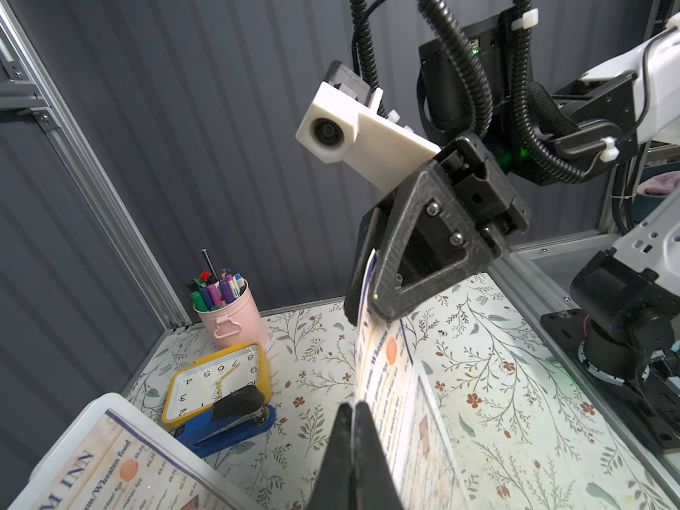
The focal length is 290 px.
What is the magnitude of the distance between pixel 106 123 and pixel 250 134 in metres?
0.248

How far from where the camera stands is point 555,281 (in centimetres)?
53.0

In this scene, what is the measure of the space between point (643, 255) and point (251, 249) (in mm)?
618

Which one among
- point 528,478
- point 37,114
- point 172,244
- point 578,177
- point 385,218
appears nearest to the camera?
point 385,218

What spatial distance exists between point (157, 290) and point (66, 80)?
0.383 meters

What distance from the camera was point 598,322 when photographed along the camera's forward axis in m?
0.323

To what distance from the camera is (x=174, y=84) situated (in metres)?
0.487

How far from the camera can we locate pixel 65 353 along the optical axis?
1.540 ft

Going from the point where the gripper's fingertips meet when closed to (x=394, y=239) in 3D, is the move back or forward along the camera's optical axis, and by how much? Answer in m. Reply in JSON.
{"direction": "forward", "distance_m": 0.044}

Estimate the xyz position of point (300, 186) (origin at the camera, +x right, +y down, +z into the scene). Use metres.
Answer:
(-0.077, -0.125, 0.563)

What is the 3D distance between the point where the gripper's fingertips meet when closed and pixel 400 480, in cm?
3.1

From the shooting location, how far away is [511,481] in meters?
0.297

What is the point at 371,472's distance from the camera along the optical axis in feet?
0.214

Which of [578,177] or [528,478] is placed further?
[528,478]

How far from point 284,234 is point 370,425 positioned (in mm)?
551

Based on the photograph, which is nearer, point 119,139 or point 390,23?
point 390,23

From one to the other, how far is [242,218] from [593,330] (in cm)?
60.1

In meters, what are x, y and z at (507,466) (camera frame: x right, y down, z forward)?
(0.186, 0.219, 0.309)

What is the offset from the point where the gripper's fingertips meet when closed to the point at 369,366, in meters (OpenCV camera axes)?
(0.007, -0.010, 0.013)

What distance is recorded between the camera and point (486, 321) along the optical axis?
1.579ft

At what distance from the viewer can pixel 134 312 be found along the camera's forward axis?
0.612 m

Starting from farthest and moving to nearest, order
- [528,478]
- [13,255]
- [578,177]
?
[13,255]
[528,478]
[578,177]

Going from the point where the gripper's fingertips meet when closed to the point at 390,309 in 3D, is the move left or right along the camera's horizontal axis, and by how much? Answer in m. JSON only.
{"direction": "right", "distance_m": 0.020}

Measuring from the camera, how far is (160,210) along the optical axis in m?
0.590

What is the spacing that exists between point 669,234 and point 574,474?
253 mm

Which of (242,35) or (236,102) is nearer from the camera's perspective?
(242,35)

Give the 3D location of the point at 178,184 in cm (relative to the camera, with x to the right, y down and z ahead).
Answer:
(-31.0, -12.8, 56.4)
